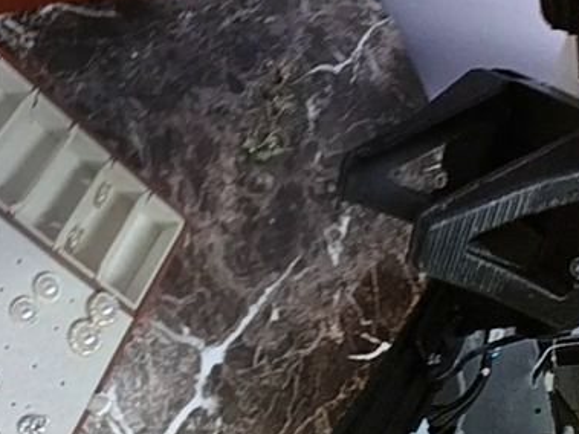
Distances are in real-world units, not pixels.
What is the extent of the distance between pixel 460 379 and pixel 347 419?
0.187 m

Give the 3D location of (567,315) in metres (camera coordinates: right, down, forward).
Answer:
(0.091, 0.031, 0.153)

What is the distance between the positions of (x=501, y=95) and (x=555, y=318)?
7.8 cm

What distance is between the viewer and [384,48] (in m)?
0.523

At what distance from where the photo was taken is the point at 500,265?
140 mm

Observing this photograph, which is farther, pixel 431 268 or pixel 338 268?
pixel 338 268

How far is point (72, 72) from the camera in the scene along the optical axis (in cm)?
25.4

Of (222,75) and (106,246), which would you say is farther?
(222,75)

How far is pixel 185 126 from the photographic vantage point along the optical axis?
305 mm

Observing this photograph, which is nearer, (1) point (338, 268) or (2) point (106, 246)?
(2) point (106, 246)

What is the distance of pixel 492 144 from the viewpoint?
183mm

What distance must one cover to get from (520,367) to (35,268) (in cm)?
64.4

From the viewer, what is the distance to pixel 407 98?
53.3cm

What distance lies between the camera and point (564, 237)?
0.505ft

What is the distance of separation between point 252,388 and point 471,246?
0.681 feet

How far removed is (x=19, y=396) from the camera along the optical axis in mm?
182

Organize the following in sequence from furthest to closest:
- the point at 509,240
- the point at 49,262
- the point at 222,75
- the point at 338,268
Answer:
the point at 338,268
the point at 222,75
the point at 49,262
the point at 509,240

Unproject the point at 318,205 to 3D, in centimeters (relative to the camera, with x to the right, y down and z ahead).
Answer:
(2.1, -0.8, 38.5)

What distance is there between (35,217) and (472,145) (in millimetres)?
185

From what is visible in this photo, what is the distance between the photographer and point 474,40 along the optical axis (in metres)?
0.588

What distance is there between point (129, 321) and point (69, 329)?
3.0 centimetres

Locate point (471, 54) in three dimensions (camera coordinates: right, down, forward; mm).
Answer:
(227, -194, 599)

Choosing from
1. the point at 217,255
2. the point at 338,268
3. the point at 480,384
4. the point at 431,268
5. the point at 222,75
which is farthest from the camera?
the point at 480,384
